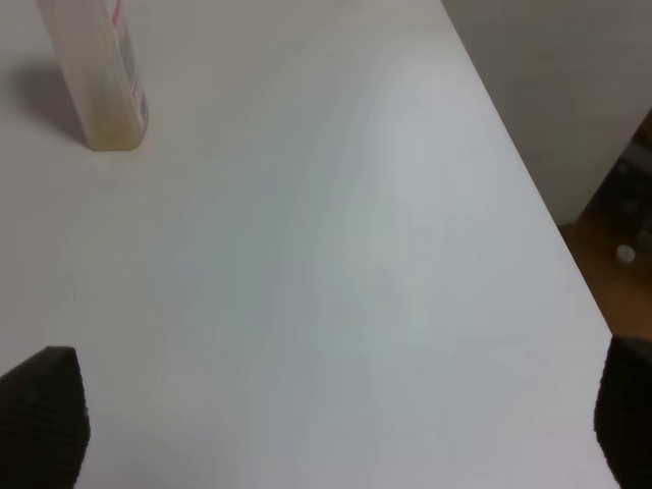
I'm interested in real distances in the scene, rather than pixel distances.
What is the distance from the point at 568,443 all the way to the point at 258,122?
12.95 inches

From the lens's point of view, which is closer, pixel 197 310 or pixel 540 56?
pixel 197 310

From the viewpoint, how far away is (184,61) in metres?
0.56

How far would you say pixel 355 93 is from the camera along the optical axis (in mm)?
542

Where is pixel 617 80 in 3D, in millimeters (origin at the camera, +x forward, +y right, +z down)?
(1149, 545, -310)

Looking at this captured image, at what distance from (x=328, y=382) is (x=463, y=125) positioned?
0.27 m

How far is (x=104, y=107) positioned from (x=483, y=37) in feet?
2.39

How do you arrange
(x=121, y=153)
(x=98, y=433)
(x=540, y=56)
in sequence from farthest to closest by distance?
1. (x=540, y=56)
2. (x=121, y=153)
3. (x=98, y=433)

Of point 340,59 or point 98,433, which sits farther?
point 340,59

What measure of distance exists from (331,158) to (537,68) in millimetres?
734

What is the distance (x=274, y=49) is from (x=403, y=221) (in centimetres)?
23.4

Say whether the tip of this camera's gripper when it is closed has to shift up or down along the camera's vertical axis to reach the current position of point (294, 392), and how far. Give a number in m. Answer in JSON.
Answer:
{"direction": "down", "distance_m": 0.052}

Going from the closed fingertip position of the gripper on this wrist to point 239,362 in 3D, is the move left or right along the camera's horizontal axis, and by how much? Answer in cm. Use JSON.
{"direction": "left", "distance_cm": 5.4}

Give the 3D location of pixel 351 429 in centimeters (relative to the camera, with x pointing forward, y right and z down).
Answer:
(34.1, 1.6, 10.0)

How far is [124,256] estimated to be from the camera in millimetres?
410

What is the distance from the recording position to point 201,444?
33.0cm

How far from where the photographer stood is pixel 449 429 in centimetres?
34.5

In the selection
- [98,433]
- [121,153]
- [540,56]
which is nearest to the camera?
[98,433]

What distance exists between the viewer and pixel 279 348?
37.1 centimetres

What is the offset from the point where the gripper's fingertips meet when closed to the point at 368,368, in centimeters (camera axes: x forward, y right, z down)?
(24.7, 2.2, 4.1)

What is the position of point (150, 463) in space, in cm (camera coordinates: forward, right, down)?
(32.3, -9.0, 11.2)

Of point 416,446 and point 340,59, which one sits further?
point 340,59

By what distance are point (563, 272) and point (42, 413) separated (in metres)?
0.39

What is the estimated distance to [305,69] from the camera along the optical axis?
22.01 inches

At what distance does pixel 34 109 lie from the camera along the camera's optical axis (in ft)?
1.64

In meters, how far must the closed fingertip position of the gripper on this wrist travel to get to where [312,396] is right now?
0.24

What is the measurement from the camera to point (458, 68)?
1.887 feet
